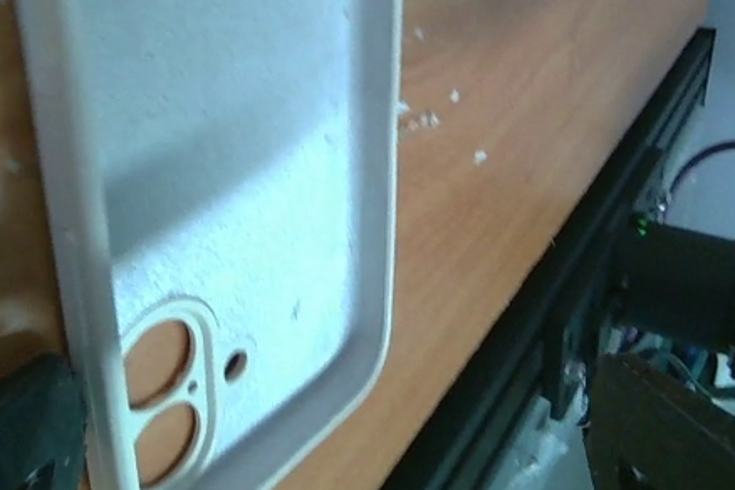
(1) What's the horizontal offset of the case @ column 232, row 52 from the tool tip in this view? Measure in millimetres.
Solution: My estimate is 18 mm left.
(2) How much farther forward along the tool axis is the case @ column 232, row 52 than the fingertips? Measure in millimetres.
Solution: Close to 37 mm.
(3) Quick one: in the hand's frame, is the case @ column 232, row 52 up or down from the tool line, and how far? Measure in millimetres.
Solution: Shift 40 mm up.
